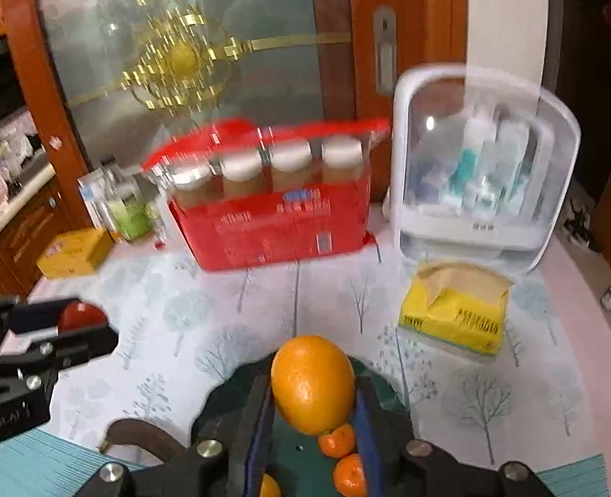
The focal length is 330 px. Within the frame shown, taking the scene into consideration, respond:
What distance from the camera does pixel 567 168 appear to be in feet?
1.08

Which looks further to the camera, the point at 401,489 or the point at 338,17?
the point at 338,17

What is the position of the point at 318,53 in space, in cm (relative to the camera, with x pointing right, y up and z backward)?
(2.0, 35.3, -51.8)

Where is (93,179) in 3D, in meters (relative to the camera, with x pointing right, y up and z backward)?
(-0.475, 0.175, -0.626)

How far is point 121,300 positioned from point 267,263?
27.2 centimetres

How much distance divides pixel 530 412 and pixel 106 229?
0.82 metres

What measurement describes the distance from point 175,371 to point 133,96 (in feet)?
1.74

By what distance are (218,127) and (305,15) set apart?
0.906ft

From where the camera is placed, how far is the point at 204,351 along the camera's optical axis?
0.42 m

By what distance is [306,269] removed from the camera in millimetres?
521

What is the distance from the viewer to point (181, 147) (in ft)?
1.35

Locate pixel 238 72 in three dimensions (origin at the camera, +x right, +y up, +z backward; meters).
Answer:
(-0.121, 0.326, -0.536)

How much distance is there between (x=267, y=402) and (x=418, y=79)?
1.294 ft

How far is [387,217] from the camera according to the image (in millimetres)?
597

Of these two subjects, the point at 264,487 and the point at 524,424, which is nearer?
the point at 264,487

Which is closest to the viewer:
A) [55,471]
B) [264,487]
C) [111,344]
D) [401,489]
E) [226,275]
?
[401,489]

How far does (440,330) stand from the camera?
36.6 cm

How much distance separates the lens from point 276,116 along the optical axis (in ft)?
1.96

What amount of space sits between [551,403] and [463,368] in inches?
5.28

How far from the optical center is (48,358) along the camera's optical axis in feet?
0.34

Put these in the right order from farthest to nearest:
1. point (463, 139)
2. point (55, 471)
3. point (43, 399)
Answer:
point (463, 139) > point (55, 471) > point (43, 399)

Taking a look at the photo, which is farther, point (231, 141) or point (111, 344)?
point (231, 141)

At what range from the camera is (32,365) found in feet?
0.31
